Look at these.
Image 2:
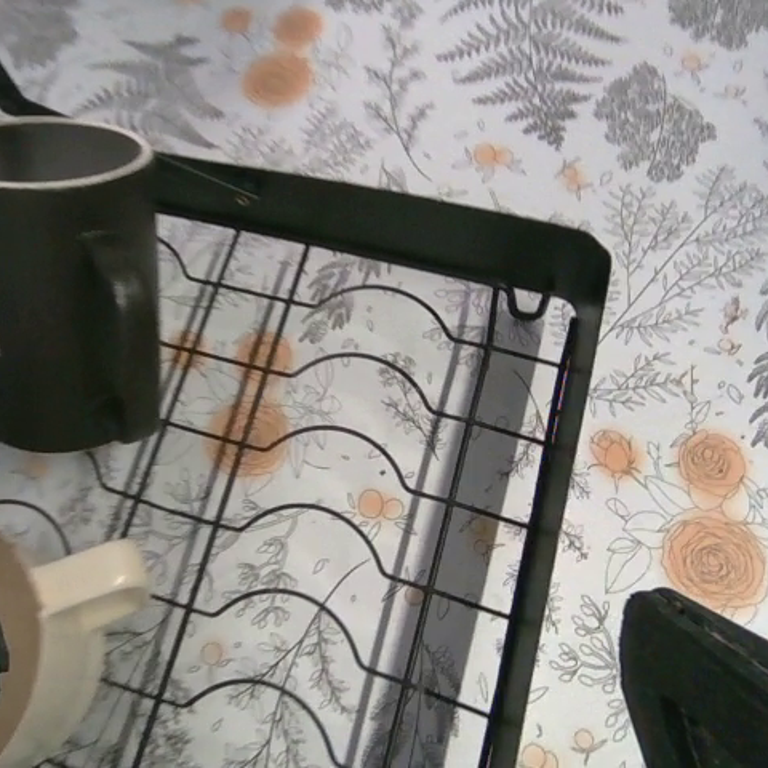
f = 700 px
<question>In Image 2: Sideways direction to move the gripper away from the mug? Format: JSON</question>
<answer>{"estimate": "right"}</answer>
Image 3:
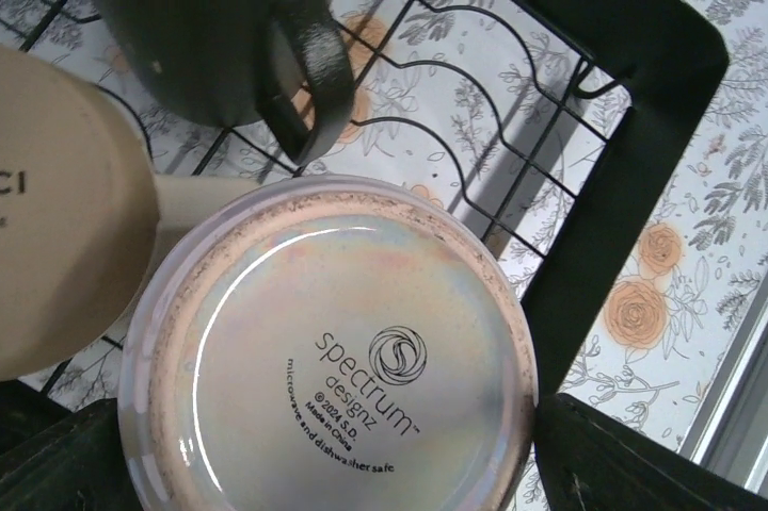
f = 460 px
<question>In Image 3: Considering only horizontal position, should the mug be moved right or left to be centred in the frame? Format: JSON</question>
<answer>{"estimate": "right"}</answer>
